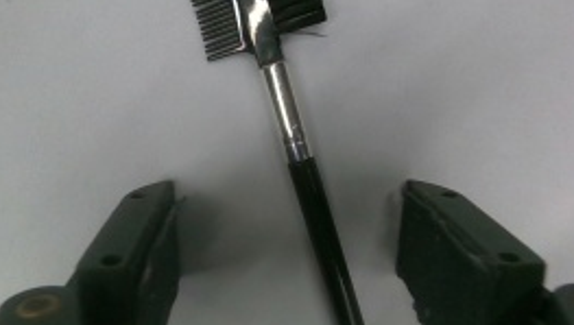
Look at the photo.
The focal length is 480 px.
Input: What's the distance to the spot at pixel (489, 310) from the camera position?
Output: 6.5 centimeters.
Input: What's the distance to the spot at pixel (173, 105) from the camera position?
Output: 9.8 centimeters.
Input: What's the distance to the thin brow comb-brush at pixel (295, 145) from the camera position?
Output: 10.1 centimeters.
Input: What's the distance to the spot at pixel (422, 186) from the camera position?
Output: 9.3 centimeters.
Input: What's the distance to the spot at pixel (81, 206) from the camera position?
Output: 9.9 centimeters.
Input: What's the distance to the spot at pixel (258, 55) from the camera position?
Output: 9.7 centimeters.
